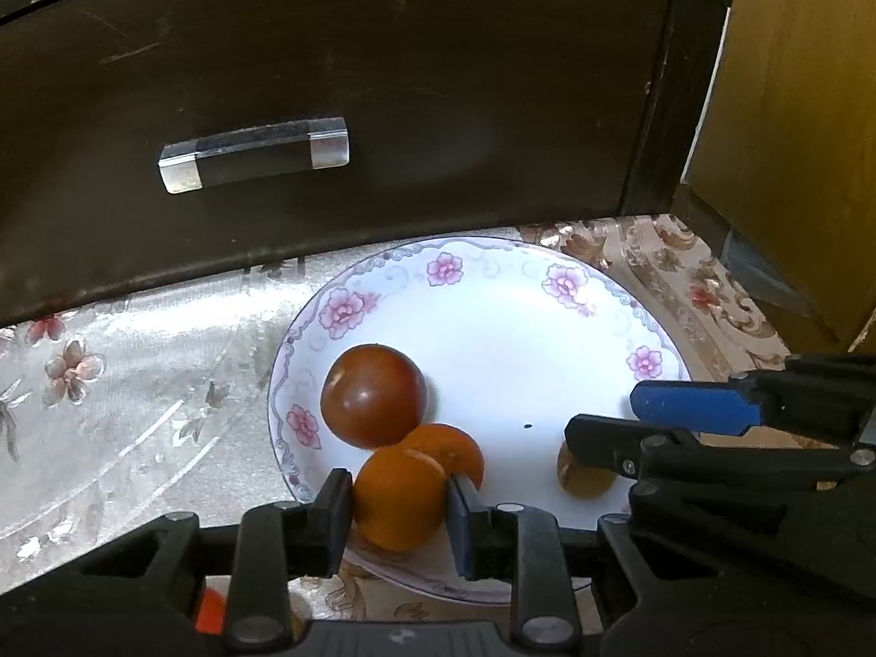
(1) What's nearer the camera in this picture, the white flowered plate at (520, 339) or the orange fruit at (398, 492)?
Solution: The orange fruit
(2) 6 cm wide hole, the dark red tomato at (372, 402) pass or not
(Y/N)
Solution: Y
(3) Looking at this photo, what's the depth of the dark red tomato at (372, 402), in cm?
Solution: Approximately 18.1 cm
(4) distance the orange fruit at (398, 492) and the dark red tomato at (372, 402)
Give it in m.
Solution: Approximately 0.052 m
